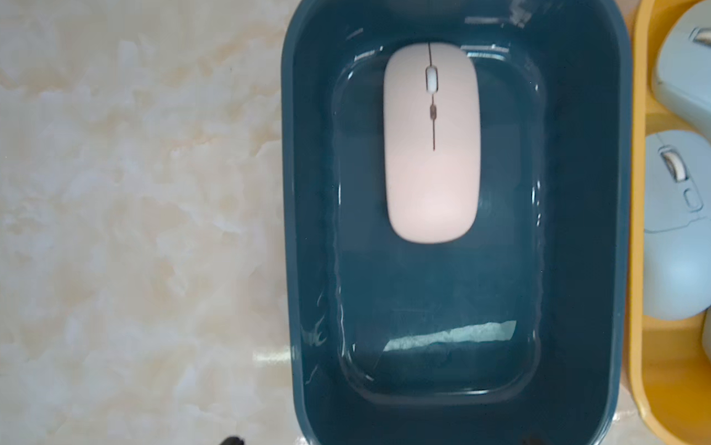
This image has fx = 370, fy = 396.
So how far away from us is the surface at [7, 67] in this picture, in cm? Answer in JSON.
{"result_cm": 26.4}
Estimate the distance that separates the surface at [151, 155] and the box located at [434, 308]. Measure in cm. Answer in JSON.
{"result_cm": 20.7}
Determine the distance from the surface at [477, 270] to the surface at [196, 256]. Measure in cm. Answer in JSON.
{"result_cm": 18.6}
